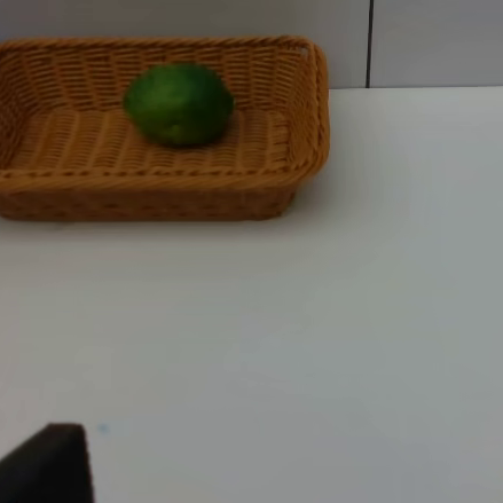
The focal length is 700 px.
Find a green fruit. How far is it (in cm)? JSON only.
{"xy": [179, 104], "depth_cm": 57.8}
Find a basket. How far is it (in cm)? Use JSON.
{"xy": [44, 146], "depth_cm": 62.6}
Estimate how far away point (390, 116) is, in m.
0.662
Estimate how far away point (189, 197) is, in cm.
52.6
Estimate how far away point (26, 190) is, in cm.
49.4
